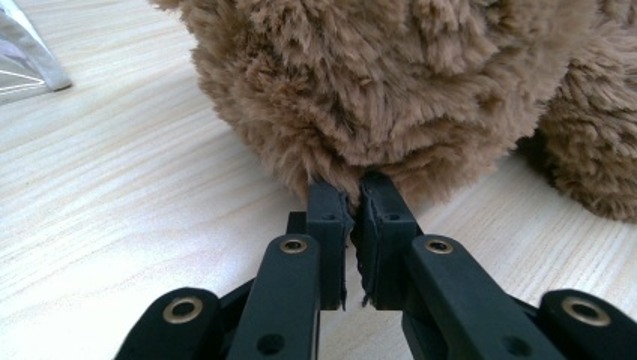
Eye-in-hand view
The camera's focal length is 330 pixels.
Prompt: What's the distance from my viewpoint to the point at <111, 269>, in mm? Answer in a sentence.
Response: The z-distance from the camera to the point at <111, 269> is 119 millimeters.

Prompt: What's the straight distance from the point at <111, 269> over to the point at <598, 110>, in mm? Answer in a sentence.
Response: Taking depth into account, the point at <111, 269> and the point at <598, 110> are 201 millimeters apart.

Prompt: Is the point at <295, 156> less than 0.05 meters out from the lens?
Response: no

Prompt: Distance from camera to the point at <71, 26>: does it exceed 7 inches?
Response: yes

